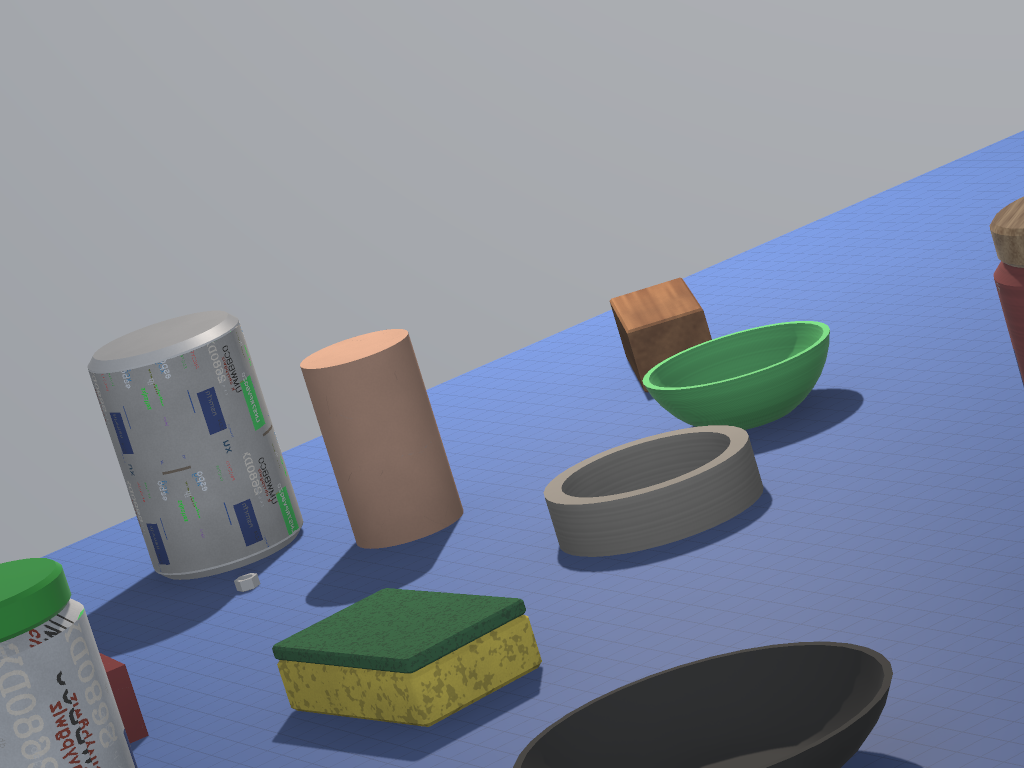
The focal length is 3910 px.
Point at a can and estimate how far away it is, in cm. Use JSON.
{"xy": [196, 445], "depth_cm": 180.0}
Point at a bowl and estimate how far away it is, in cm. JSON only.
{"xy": [742, 375], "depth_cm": 176.0}
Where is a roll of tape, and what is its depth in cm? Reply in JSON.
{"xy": [653, 491], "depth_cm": 164.1}
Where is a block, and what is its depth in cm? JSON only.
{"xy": [658, 324], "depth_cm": 190.5}
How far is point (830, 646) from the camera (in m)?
1.357
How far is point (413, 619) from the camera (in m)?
1.543
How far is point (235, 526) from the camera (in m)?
1.810
